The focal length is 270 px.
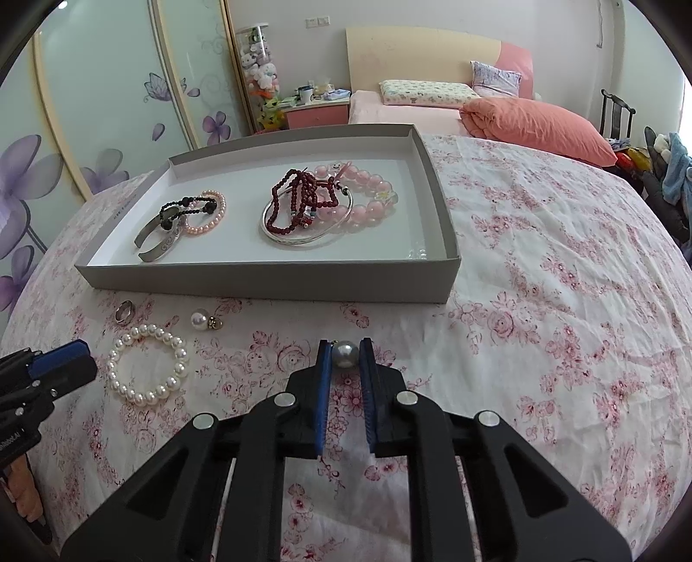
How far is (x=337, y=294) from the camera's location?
0.465 ft

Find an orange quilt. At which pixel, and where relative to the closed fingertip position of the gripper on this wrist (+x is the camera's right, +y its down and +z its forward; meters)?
(536, 125), offset (0.749, -0.646, 0.577)

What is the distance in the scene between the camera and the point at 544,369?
0.11 meters

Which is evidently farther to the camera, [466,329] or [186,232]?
[186,232]

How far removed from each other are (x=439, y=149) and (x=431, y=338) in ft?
0.80

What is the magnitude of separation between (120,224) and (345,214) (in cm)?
26.2

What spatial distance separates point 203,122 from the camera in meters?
1.28

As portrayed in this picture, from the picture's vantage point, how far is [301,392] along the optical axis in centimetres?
8.5

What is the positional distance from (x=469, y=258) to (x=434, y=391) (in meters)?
0.09

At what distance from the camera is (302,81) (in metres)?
1.64

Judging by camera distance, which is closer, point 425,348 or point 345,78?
point 425,348

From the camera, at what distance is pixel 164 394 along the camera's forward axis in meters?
0.12

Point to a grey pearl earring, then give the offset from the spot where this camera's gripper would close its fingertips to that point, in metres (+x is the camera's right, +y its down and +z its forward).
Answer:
(345, 355), offset (-0.001, -0.001, -0.006)

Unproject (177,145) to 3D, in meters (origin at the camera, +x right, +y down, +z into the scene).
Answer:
(-0.937, -0.759, 1.137)

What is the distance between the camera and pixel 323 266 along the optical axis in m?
0.12

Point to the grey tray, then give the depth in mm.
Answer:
(268,282), 139 mm

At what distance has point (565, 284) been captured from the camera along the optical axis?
0.456ft

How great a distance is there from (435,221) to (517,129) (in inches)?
38.68

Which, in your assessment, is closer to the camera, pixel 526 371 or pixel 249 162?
pixel 526 371

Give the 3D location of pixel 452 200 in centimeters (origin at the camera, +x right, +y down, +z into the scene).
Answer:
(9.0, -6.8, 20.5)
